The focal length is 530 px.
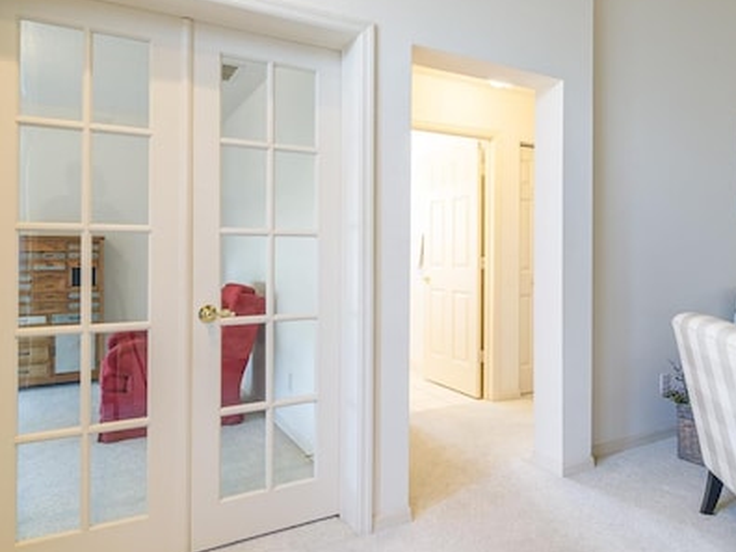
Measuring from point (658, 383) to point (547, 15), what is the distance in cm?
220

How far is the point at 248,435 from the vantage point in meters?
2.18

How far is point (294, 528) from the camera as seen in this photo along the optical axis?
2238mm

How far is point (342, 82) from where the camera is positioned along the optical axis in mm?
2217

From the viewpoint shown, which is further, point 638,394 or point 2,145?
point 638,394

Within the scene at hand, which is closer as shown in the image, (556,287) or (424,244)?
(556,287)

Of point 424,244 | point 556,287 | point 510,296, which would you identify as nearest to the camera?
point 556,287

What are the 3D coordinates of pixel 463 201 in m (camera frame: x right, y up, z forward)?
(0.81, 0.62, 4.27)

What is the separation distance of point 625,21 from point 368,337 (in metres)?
2.37

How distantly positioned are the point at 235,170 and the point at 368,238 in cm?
58

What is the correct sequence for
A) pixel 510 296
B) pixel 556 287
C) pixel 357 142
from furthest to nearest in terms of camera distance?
pixel 510 296 → pixel 556 287 → pixel 357 142

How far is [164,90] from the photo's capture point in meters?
1.98

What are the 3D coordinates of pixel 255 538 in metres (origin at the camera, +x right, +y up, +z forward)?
(-0.42, -1.02, 2.18)

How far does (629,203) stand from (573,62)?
0.88 meters

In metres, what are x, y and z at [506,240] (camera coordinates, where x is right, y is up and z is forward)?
(1.11, 0.29, 4.06)

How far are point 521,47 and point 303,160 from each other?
1.18m

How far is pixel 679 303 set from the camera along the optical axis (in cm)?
306

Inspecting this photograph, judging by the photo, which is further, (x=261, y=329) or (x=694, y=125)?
(x=694, y=125)

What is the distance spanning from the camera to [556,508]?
90.6 inches

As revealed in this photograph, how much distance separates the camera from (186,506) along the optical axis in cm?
207

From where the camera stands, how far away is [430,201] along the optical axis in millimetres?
4758

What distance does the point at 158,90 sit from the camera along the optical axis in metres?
1.97

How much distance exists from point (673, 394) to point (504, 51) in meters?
2.02
